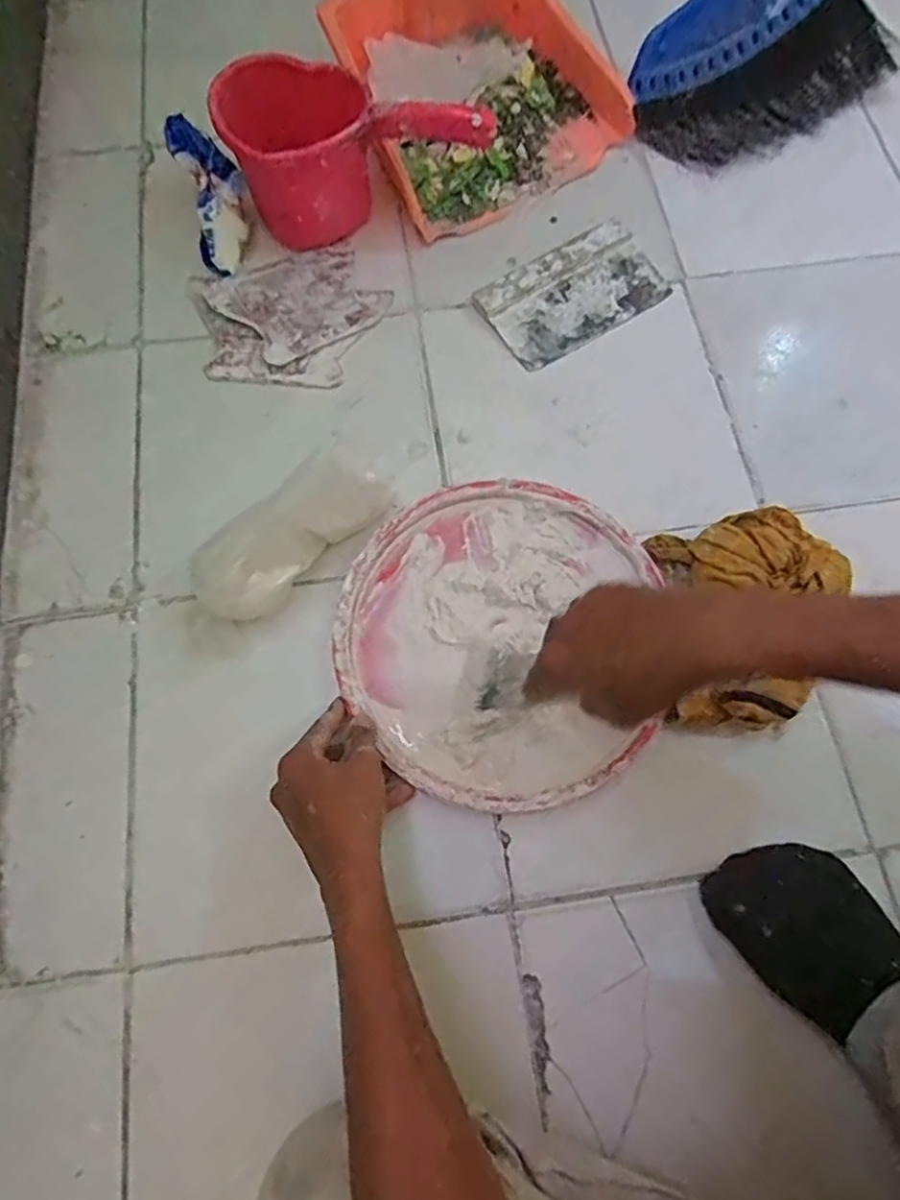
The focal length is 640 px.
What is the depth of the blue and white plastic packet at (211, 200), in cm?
68.8
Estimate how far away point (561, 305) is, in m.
0.692
